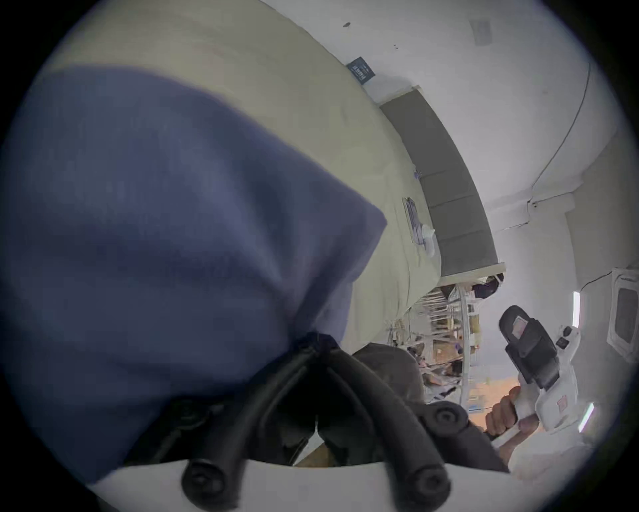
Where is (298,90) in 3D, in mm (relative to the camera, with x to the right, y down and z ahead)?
(-29, -220, 185)

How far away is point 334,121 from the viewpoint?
0.811ft

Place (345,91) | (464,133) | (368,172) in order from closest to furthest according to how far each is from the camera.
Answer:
1. (368,172)
2. (345,91)
3. (464,133)

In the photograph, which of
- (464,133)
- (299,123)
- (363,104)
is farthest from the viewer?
(464,133)

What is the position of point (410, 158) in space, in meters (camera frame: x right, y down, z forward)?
(0.465, -0.506, 0.812)

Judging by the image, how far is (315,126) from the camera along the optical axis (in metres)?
0.198

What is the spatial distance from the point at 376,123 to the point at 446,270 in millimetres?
669

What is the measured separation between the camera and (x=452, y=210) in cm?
70.4

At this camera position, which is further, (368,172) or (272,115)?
(368,172)

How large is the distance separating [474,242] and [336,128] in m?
0.781

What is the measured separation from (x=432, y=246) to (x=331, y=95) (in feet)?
2.004

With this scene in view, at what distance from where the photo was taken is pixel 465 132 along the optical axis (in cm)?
67.7

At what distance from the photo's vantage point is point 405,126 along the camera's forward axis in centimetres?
82.3

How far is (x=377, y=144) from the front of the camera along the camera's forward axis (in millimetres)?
433

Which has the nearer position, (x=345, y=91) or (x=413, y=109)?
(x=345, y=91)

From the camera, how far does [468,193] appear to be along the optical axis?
65.5cm

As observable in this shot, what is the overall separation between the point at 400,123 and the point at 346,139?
0.912 meters

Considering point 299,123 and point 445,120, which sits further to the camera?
point 445,120

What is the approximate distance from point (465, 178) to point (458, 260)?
0.389 meters

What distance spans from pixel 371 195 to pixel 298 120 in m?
0.169

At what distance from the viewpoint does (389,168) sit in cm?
46.0

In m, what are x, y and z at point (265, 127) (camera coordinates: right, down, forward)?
(-0.047, -0.111, 0.133)

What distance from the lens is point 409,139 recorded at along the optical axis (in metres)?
0.812
